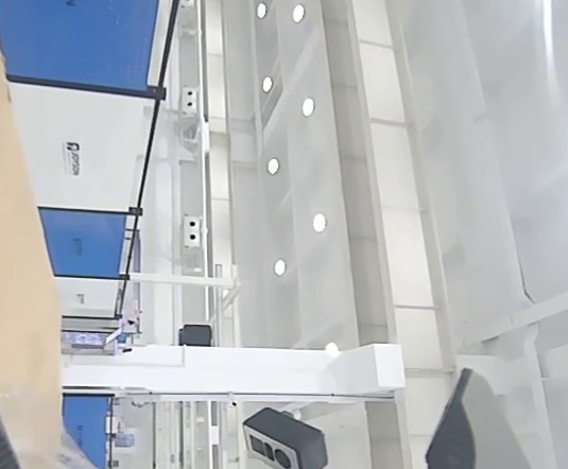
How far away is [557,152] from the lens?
13.353ft

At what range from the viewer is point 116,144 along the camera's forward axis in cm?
330.0

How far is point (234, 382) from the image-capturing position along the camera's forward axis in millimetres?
4958

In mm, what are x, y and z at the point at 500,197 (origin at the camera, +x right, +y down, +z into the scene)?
(1701, -265, 4464)

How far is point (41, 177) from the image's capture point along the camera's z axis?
346.4cm

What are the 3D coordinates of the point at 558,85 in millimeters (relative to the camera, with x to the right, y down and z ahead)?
(1920, -1026, 4128)

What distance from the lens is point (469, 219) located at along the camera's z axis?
472.8cm

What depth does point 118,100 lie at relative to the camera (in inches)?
118.97

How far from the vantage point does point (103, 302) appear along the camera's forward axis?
529.8cm

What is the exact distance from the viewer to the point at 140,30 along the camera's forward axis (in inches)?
106.32

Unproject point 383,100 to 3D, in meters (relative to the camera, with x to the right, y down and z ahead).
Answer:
(0.948, -1.276, 5.536)

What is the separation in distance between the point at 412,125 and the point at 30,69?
3.728 m

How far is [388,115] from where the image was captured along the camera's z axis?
548.4 centimetres
